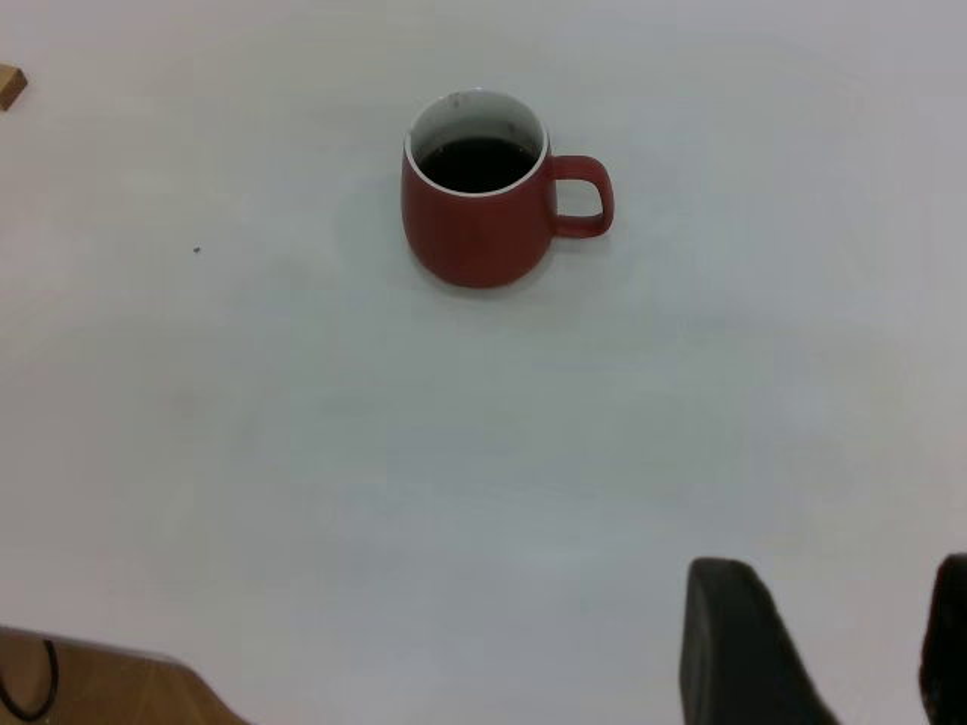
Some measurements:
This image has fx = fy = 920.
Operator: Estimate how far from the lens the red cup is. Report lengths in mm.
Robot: 515
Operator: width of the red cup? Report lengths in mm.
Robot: 101
